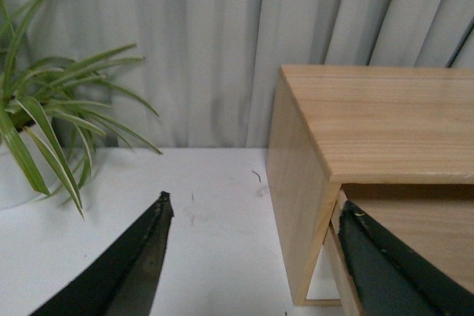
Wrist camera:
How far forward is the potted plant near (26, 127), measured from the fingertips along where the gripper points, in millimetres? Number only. 300
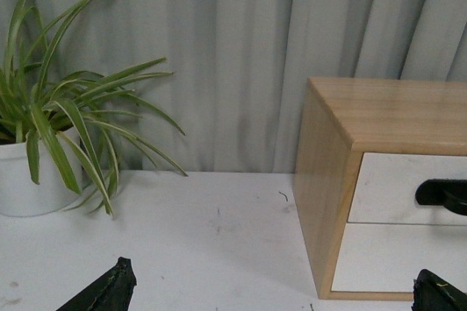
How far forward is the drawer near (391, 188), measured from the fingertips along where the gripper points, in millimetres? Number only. 220
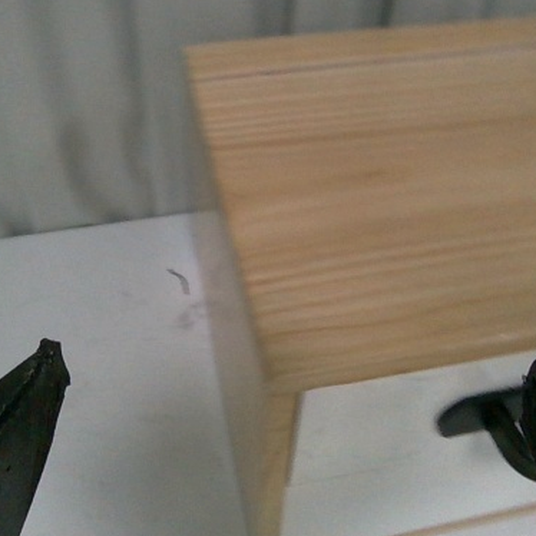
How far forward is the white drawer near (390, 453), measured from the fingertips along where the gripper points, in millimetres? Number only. 90
